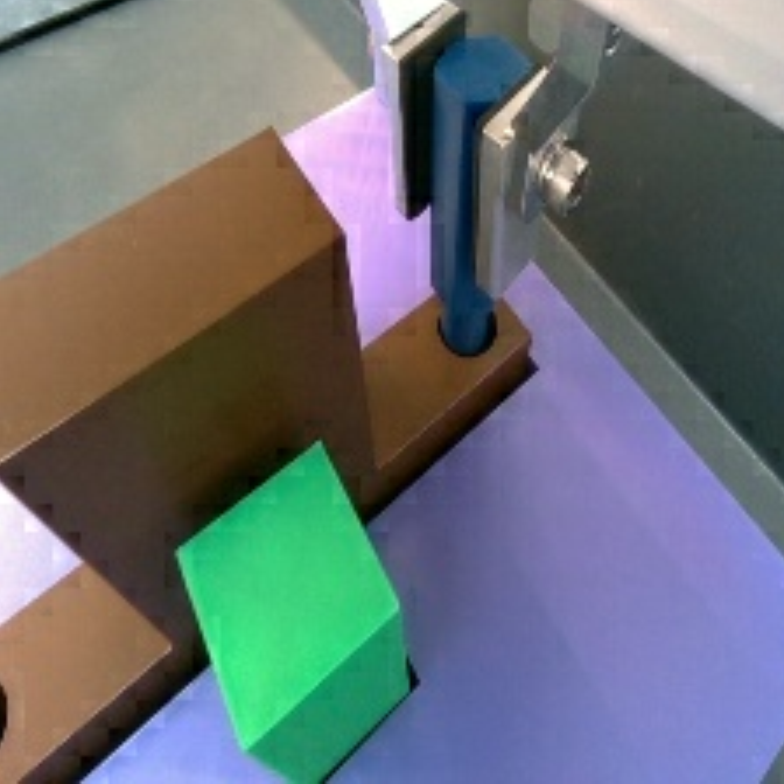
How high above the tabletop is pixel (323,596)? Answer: around 5.3 cm
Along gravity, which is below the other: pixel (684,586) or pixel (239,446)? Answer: pixel (684,586)
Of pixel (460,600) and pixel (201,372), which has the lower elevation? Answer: pixel (460,600)
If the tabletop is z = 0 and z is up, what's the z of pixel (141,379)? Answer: around 8.1 cm
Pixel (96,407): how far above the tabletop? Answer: around 8.2 cm
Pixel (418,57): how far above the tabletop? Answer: around 7.9 cm
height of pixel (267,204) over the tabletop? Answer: around 8.3 cm
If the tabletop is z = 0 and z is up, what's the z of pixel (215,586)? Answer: around 5.3 cm
